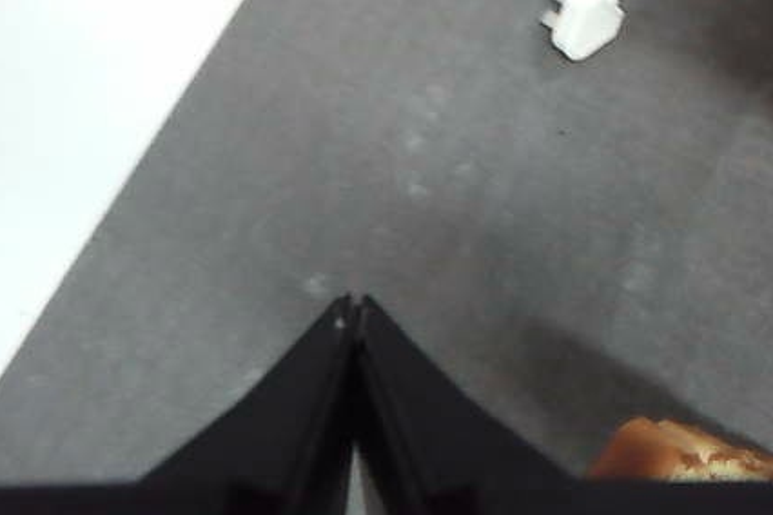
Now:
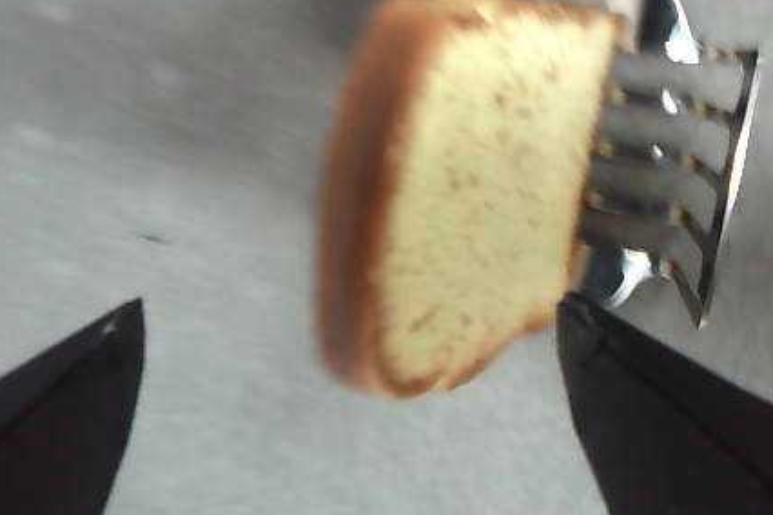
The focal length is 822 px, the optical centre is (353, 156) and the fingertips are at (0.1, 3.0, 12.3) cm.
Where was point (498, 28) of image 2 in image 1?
[708, 469]
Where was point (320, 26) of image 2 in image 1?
[529, 380]
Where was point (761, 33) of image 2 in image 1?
out of view
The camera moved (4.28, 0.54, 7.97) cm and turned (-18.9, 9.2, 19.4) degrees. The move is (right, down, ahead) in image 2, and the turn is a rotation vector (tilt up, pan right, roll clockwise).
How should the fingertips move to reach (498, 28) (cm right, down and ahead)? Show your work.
Same point in image 1: (708, 469)
Lens distortion: small
Without the rotation = (708, 469) rotated by (18.9, -9.2, -19.4) degrees = (581, 80)
Shift in x = 581 - 498 = 83 px
Pixels from centre = 581 - 353 = 228 px
Depth = (focal length * move right - pixels from centre * move ahead) / shift = (822 * 4.28 - 228 * 7.97) / 83 = (3518.16 - 1817.16) / 83 = 1701 / 83 = 20.5 cm
Right of the camera = (x - centre x) * depth / focal length = (498 - 353) * 20.5 / 822 = 3.6 cm
Down from the camera = (y - centre y) * depth / focal length = (28 - 156) * 20.5 / 822 = -3.2 cm
From the fingertips = (right, down, depth) - fingertips = (3.6, -3.2, 20.5) - (0.1, 3.0, 12.3) = (3.5, -6.2, 8.2) cm
Is that point where the fingertips would close? no
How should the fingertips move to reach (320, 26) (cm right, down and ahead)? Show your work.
Same point in image 1: (529, 380)
Lens distortion: small
Without the rotation = (529, 380) rotated by (18.9, -9.2, -19.4) degrees = (410, 60)
Shift in x = 410 - 320 = 90 px
Pixels from centre = 410 - 353 = 57 px
Depth = (focal length * move right - pixels from centre * move ahead) / shift = (822 * 4.28 - 57 * 7.97) / 90 = (3518.16 - 454.29) / 90 = 3063.87 / 90 = 34.0 cm
Right of the camera = (x - centre x) * depth / focal length = (320 - 353) * 34.0 / 822 = -1.4 cm
Down from the camera = (y - centre y) * depth / focal length = (26 - 156) * 34.0 / 822 = -5.4 cm
From the fingertips = (right, down, depth) - fingertips = (-1.4, -5.4, 34.0) - (0.1, 3.0, 12.3) = (-1.5, -8.4, 21.7) cm
Is that point where the fingertips would close? no
